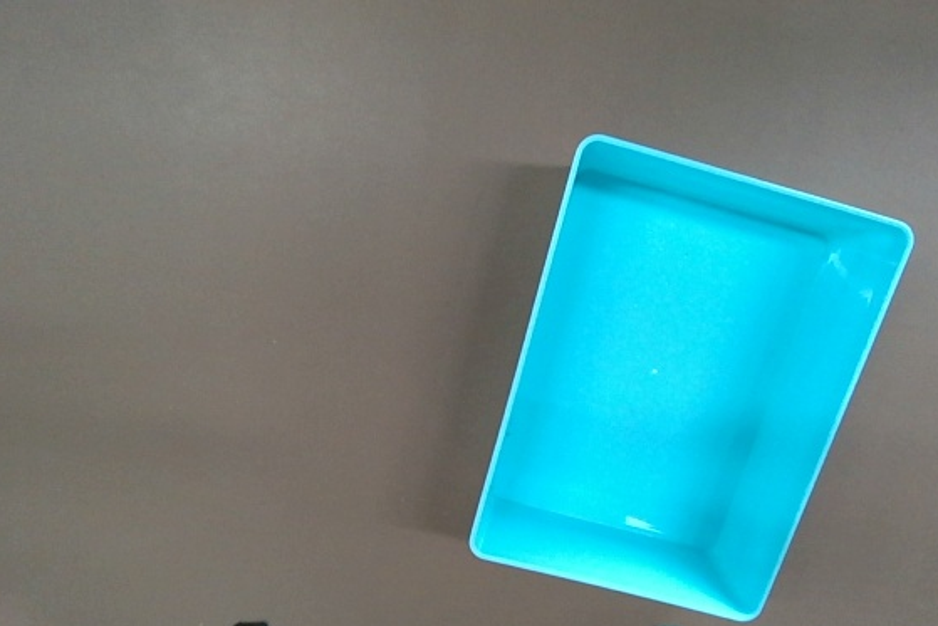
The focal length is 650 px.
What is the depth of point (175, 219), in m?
0.536
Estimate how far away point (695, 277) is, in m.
0.544
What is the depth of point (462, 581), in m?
0.622
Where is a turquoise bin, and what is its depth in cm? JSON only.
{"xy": [712, 302], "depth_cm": 54.9}
